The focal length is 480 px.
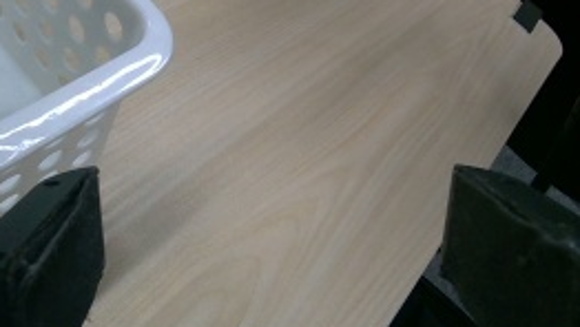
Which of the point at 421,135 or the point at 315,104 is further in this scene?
the point at 421,135

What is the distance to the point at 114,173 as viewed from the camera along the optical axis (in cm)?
19.4

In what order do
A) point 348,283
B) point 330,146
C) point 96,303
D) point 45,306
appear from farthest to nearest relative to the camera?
point 330,146
point 348,283
point 96,303
point 45,306

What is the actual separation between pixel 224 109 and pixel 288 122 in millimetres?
36

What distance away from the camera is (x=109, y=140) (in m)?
0.200

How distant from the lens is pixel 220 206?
211 mm

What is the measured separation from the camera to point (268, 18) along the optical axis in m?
0.287

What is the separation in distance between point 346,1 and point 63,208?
294mm

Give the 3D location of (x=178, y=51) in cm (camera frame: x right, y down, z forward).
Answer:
(-5.8, -5.8, 24.2)

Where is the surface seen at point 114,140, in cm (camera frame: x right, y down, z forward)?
(-7.6, -1.0, 20.1)

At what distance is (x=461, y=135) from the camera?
31.8 cm

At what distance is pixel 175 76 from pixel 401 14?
0.194 metres

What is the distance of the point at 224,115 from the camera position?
23.6cm

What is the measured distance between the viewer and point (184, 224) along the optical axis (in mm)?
199

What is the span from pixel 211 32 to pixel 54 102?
164mm

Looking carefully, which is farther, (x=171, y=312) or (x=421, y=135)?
(x=421, y=135)

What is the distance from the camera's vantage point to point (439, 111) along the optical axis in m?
0.320

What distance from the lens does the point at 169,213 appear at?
19.8 centimetres

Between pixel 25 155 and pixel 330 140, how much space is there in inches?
7.15

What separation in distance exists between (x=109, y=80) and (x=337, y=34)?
21.6 centimetres

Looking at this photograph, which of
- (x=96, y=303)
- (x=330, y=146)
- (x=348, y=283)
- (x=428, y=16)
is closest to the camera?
(x=96, y=303)

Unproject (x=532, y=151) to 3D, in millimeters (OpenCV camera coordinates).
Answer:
(600, -31, 1268)

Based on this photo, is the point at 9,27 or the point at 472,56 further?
the point at 472,56
